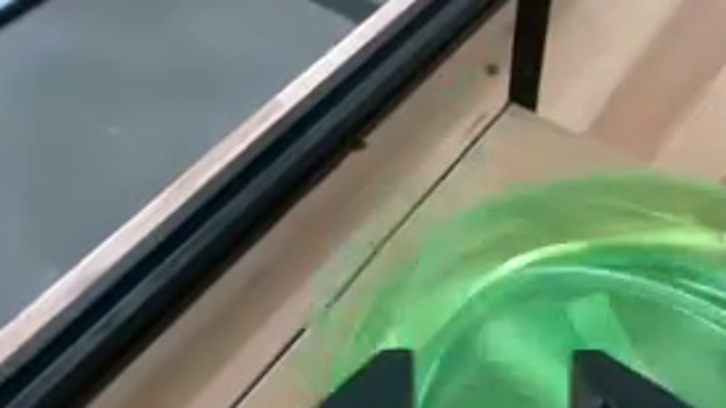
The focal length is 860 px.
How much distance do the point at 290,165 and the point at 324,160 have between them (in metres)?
0.020

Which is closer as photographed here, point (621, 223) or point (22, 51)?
point (621, 223)

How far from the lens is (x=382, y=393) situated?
0.291ft

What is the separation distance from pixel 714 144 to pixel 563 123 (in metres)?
0.059

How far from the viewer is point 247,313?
0.950 feet

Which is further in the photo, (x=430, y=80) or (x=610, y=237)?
(x=430, y=80)

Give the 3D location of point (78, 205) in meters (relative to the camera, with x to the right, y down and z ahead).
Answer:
(-0.461, 0.004, 1.436)

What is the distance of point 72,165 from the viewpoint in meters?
1.493

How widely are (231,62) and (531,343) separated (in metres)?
1.469

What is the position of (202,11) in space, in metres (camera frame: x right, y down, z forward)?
(-0.312, -0.376, 1.734)

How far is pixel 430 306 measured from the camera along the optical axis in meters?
0.222

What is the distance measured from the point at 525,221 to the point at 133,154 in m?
1.340

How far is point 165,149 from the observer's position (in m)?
1.503

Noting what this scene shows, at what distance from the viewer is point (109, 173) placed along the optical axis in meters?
1.475

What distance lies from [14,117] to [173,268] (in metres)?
1.416

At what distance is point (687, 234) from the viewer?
8.90 inches

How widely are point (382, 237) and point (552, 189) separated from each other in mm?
87

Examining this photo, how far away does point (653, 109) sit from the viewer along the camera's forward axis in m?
0.342

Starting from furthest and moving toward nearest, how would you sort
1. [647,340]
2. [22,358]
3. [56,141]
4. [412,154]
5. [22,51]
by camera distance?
[22,51] > [56,141] > [412,154] > [22,358] > [647,340]

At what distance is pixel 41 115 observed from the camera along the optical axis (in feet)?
5.158

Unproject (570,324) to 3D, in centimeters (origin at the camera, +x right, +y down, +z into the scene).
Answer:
(5.5, 3.2, 22.3)

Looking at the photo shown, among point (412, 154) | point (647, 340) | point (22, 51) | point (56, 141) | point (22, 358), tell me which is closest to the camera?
point (647, 340)

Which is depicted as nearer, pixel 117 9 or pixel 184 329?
pixel 184 329
